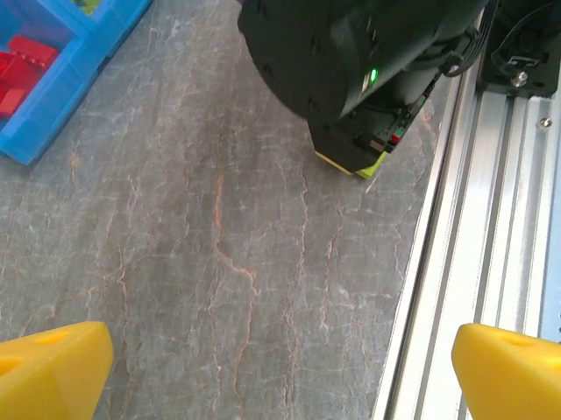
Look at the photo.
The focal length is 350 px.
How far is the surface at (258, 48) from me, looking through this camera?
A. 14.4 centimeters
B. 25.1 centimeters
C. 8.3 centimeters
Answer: A
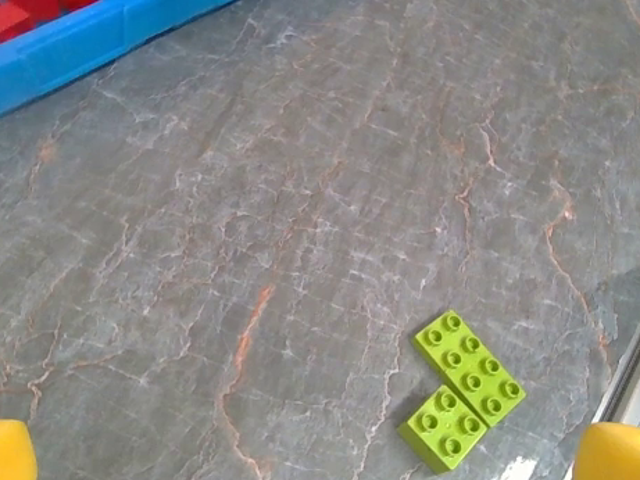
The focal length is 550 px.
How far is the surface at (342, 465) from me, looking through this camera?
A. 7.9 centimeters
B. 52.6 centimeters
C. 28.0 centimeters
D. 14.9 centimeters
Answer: C
